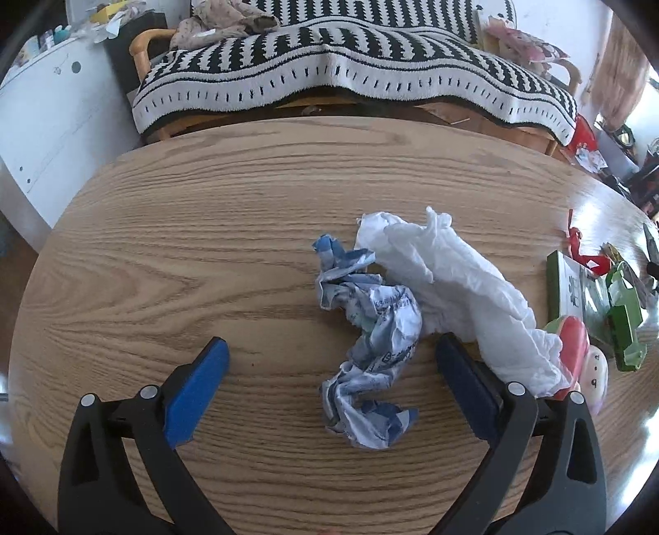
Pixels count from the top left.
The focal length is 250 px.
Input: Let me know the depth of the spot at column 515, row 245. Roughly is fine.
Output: 0.15 m
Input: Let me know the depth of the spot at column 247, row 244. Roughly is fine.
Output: 0.15 m
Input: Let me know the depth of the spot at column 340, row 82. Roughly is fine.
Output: 0.54 m
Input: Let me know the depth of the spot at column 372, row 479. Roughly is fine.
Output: 0.09 m
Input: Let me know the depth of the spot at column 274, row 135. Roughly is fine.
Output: 0.22 m
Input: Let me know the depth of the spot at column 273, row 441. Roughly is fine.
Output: 0.10 m
